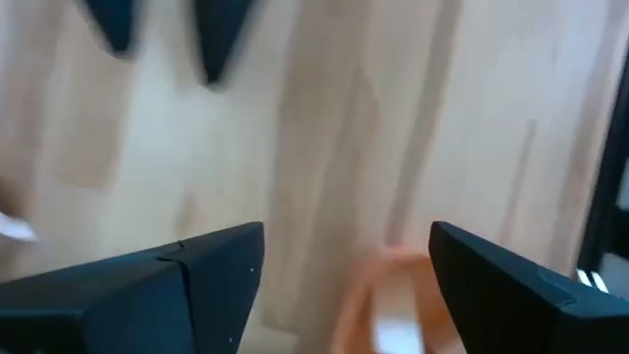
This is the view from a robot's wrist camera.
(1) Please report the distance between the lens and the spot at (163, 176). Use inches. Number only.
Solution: 8.5
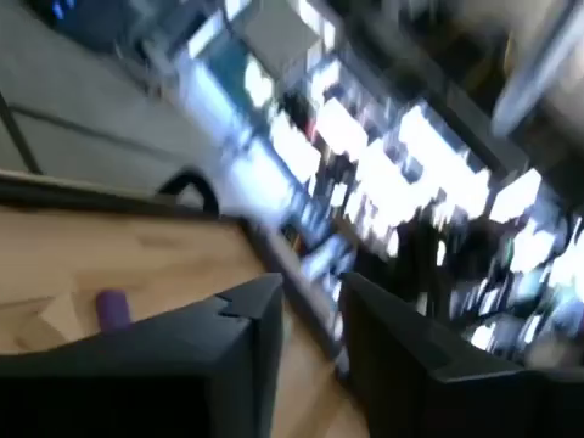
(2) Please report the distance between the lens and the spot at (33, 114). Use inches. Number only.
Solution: 81.5
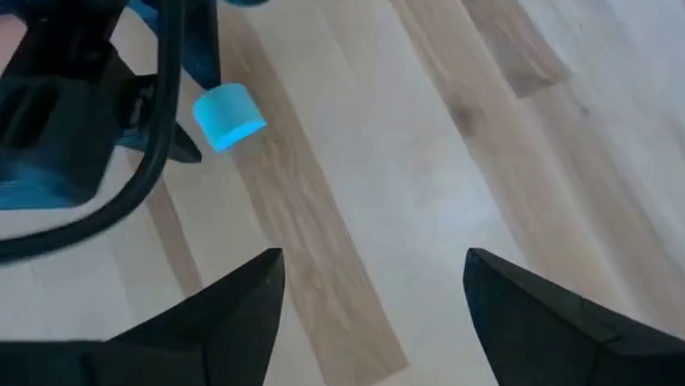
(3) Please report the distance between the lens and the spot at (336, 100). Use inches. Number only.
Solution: 9.4
